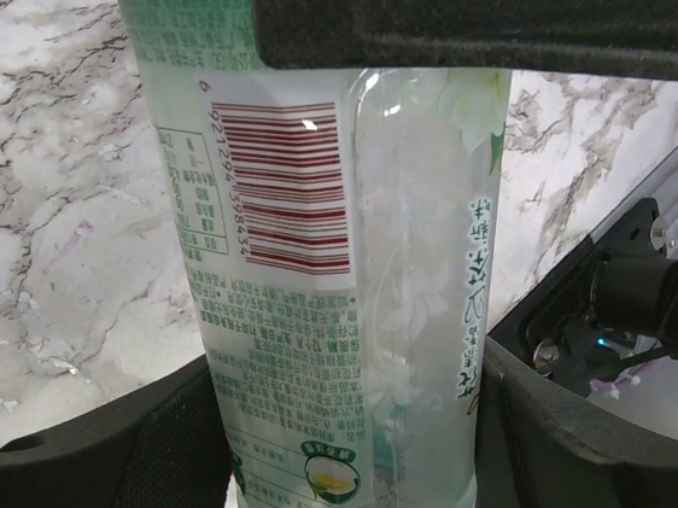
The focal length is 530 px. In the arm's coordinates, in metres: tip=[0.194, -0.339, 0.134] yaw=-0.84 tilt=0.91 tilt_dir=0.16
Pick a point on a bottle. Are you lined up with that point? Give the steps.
Bottle: pixel (332, 164)
Spot straight below the gripper: (213, 286)
Offset right in the image: about -0.039 m, ignoring height (the point only appears right of the landing spot because of the viewpoint)
Offset up in the image: about 0.045 m
Image right, in the arm's axes = (cos(yaw), sin(yaw)) = (cos(-0.84), sin(-0.84)) = (0.667, -0.745)
Image up, in the arm's axes = (-sin(yaw), cos(yaw)) = (0.745, 0.667)
Move = offset right * image right + offset up * image up = -0.039 * (0.667, -0.745) + 0.045 * (0.745, 0.667) = (0.008, 0.059) m
New position = tip + move = (0.194, -0.339) + (0.008, 0.059) = (0.202, -0.280) m
Distance to move = sqrt(0.008^2 + 0.059^2) = 0.060 m
Lined up (within 0.02 m)? 0.060 >= 0.02, so no
